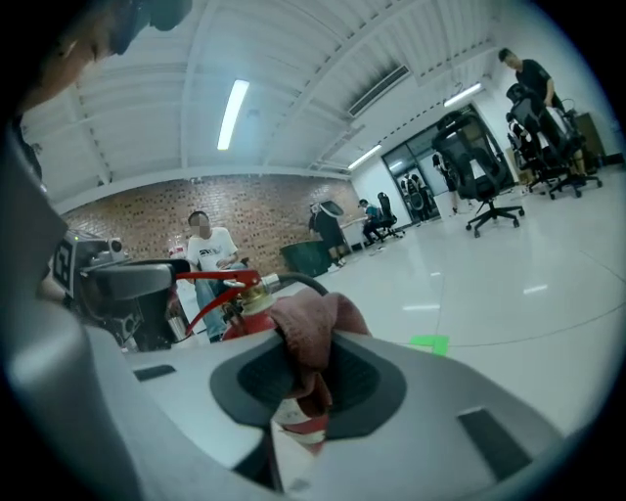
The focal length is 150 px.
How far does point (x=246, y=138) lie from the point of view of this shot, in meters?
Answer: around 2.308 meters
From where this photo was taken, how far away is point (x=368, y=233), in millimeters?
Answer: around 3653 millimeters
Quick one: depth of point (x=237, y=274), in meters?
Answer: around 0.164 meters
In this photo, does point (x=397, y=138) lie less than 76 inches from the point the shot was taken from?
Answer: no
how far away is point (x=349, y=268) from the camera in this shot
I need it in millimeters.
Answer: around 2119 millimeters
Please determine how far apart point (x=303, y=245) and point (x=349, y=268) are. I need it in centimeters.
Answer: around 82.5 centimeters
